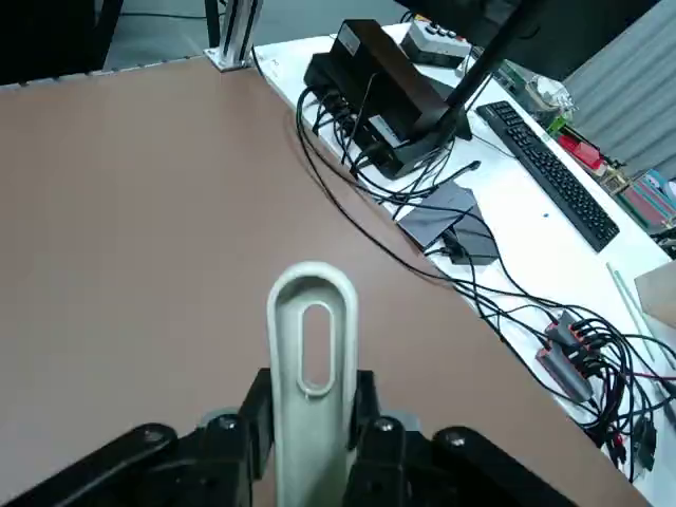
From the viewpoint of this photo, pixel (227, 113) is 25.4 inches away.
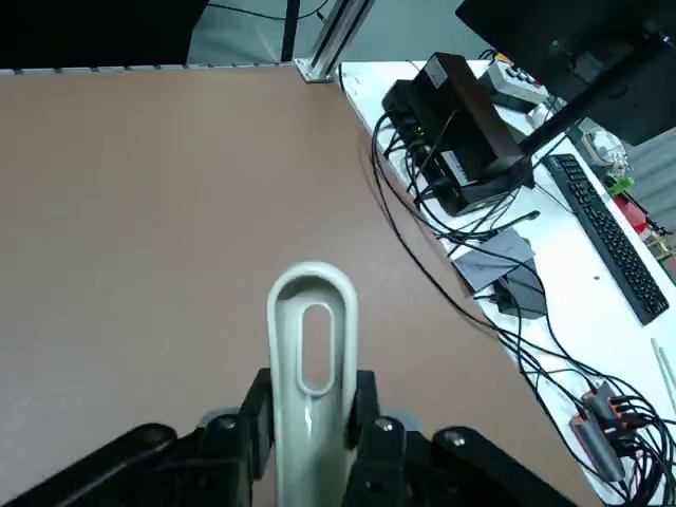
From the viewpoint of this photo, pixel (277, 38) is 76.9 inches away.
